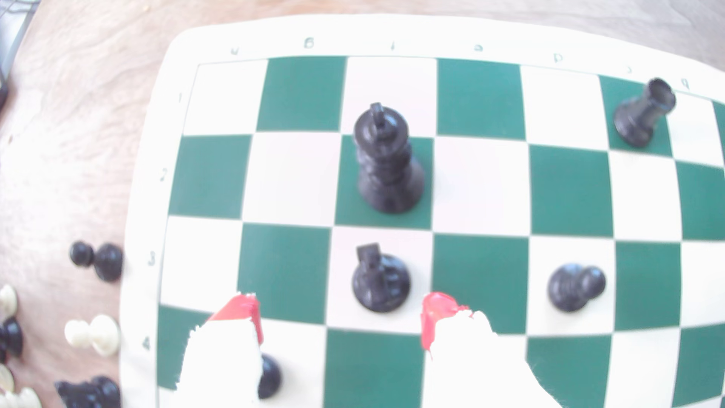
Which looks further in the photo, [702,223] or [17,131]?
[17,131]

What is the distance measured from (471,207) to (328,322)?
68 millimetres

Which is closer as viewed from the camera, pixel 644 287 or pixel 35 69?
pixel 644 287

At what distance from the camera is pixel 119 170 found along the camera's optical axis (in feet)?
0.628

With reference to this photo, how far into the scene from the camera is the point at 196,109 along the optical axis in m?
0.193

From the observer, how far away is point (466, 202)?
174 mm

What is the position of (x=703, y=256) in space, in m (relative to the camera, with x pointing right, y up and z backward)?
(0.146, -0.019, -0.160)

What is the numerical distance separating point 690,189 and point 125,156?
267 mm

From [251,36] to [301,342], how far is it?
0.141 m

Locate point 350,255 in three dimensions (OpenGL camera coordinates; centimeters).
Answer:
(-1.1, -1.5, -17.3)

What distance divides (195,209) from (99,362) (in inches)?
3.66

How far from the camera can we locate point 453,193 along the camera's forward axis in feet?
0.576

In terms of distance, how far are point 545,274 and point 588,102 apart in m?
0.078

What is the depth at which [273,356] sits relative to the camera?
0.546 ft

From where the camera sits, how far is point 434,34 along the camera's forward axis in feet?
0.631

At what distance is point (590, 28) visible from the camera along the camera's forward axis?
189mm

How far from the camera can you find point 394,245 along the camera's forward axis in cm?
17.3

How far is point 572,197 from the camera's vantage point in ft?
0.562

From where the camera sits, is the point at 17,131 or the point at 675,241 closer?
the point at 675,241

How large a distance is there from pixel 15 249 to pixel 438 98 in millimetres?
253

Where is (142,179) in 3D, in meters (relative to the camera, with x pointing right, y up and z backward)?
(-0.109, 0.016, -0.188)
